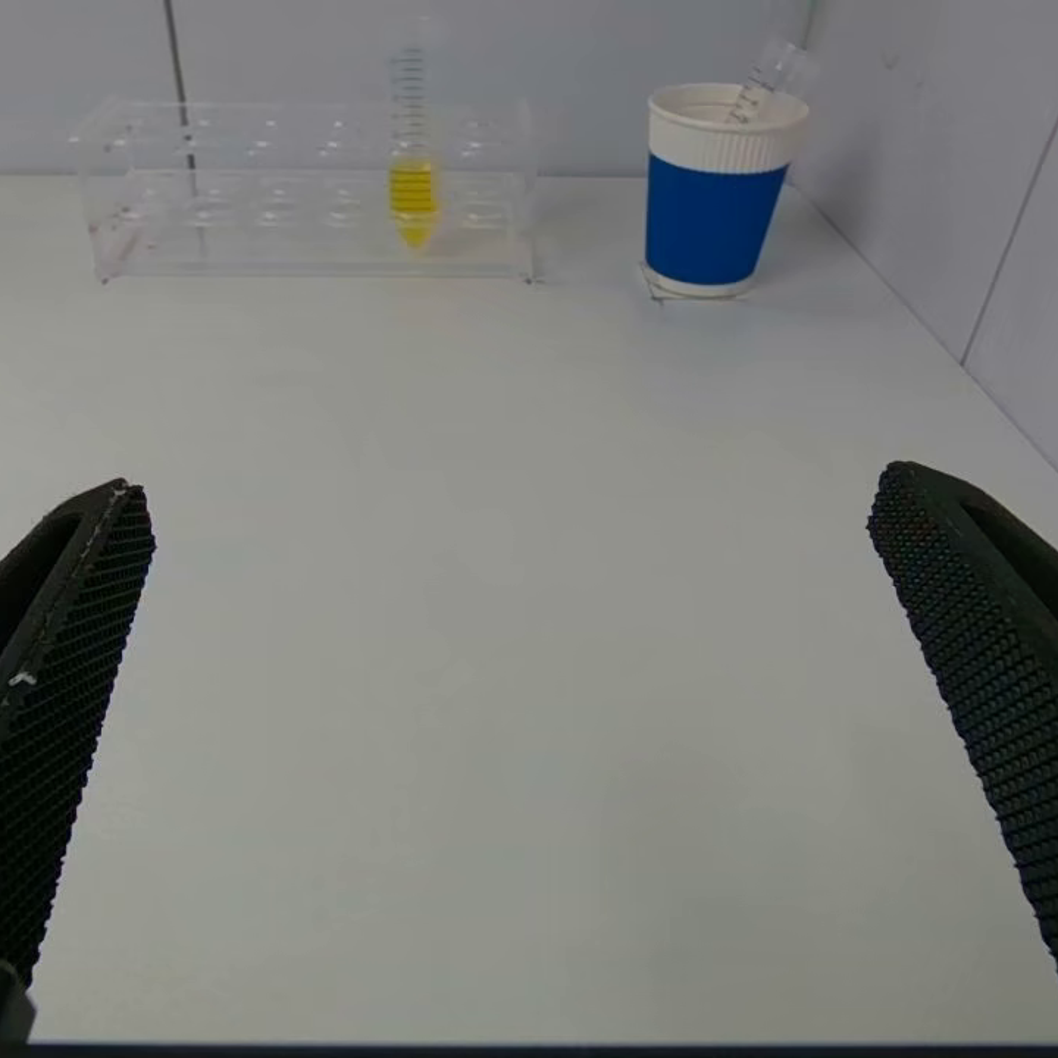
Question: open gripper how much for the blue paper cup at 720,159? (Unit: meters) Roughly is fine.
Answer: About 0.06 meters, judging by the image.

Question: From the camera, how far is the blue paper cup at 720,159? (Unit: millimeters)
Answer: 453 millimeters, roughly.

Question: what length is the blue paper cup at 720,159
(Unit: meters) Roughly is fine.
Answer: About 0.11 meters.

